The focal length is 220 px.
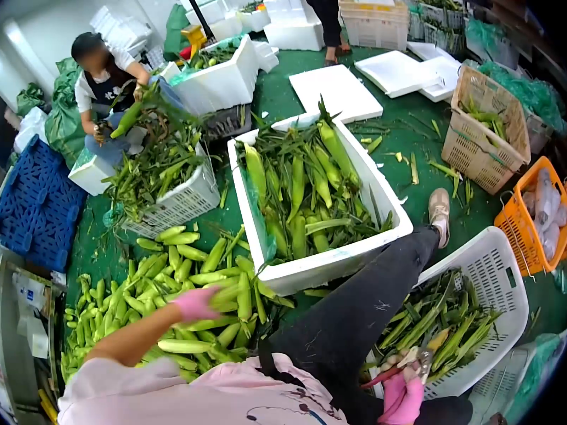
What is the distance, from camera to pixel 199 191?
92.6 centimetres

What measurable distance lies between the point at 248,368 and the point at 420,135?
4.428 feet

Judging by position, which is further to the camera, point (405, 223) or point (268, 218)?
point (268, 218)

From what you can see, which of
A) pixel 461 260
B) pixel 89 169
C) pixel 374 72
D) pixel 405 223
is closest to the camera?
pixel 405 223

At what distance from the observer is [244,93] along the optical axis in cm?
117.4

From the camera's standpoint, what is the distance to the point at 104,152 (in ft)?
3.11

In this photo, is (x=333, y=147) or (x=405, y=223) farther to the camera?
(x=333, y=147)

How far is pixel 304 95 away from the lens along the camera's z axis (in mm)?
1237

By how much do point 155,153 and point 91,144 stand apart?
1.630 feet

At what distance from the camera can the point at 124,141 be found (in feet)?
3.43

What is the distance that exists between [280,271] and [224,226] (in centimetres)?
57.9

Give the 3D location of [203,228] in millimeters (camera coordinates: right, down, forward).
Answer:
(-410, 84, 1064)

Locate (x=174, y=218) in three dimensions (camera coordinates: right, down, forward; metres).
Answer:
(-0.558, 0.031, 1.022)

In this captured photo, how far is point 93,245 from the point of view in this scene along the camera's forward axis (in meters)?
1.24

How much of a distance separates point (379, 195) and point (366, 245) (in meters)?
0.20

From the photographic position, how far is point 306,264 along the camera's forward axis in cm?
52.9

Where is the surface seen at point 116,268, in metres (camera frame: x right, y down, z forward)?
(-1.080, 0.377, 1.081)

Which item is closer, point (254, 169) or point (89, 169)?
point (254, 169)

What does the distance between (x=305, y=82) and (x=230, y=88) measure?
0.50m

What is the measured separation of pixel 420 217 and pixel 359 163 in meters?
0.41

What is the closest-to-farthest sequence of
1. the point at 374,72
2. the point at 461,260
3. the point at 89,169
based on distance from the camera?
the point at 461,260 < the point at 89,169 < the point at 374,72

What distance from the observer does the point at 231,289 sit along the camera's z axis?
0.55 metres

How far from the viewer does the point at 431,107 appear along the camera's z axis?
1.11m
